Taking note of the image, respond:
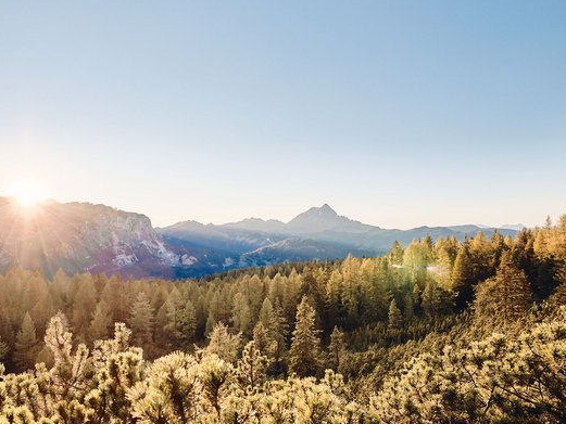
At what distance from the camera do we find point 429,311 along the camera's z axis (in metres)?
53.5

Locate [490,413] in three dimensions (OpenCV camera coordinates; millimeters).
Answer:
(4046, 4152, 8041)

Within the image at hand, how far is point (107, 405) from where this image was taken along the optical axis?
525cm

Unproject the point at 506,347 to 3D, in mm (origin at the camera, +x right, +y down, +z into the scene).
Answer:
(5533, 3572, 10402)

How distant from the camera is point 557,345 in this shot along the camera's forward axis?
26.4 ft

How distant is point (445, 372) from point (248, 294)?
165ft

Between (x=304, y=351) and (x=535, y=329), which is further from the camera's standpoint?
(x=304, y=351)

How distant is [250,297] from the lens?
187ft

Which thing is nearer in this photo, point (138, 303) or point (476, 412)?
point (476, 412)

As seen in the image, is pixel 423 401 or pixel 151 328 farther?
pixel 151 328

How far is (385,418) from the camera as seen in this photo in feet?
33.0

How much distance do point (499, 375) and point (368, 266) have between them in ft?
174

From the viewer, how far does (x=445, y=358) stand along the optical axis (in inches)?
423

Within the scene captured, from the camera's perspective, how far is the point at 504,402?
791 centimetres

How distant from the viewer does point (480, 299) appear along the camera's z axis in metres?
44.7

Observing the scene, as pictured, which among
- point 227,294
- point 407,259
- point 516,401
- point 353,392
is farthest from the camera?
point 407,259

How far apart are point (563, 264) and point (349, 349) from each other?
2574 centimetres

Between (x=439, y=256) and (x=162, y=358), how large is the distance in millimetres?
65594

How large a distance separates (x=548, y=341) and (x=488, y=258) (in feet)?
184

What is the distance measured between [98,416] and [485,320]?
41.1 metres

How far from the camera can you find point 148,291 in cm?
4940

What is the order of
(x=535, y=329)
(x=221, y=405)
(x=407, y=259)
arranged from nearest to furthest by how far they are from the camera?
(x=221, y=405), (x=535, y=329), (x=407, y=259)

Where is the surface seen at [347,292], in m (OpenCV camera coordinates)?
(8.86, 12.53, 57.06)
